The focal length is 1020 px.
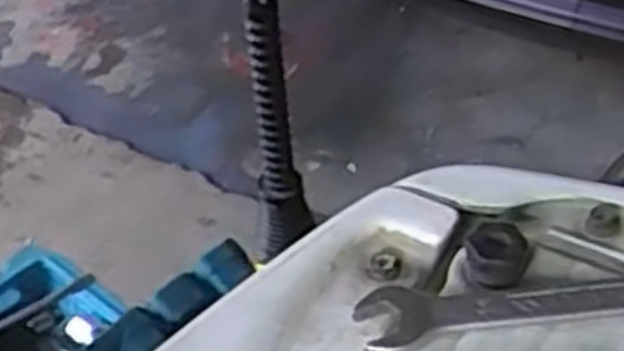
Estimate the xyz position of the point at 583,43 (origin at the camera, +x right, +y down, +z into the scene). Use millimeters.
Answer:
(452, -219, 1657)

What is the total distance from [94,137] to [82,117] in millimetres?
146

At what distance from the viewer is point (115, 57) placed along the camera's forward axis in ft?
7.693

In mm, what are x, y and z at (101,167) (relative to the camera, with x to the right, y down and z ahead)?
(-418, -16, 2071)

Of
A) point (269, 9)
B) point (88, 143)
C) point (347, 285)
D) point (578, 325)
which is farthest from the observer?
point (88, 143)

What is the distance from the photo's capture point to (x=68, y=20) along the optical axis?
93.56 inches

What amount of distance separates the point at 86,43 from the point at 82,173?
0.430 metres

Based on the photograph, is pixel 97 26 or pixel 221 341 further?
pixel 97 26

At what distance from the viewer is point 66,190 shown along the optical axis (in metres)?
2.074

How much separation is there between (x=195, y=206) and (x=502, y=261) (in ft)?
5.418

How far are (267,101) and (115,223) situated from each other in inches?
56.30

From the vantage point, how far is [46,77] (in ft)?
7.554

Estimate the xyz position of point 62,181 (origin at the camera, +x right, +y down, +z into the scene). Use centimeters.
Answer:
(-49.7, 1.1, 207.8)

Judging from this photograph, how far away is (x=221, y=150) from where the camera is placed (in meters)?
2.254

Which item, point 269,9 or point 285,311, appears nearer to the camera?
point 285,311

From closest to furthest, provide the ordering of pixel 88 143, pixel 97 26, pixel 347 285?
pixel 347 285 < pixel 88 143 < pixel 97 26

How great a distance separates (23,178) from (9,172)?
33 millimetres

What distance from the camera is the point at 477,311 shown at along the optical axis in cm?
37.3

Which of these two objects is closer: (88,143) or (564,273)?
(564,273)

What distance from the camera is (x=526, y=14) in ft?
5.427

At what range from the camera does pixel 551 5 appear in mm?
1601

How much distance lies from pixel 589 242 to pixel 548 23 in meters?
1.302

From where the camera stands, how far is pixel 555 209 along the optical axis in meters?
0.414
